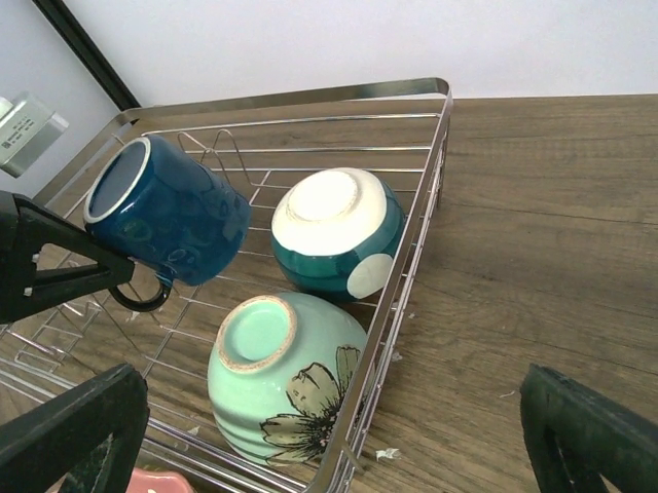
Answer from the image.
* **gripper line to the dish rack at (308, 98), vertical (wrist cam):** up: 0.038 m
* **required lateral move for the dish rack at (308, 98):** left
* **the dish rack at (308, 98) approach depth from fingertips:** 0.334 m
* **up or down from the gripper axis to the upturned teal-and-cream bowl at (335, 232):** down
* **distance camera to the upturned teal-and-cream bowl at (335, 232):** 0.286 m
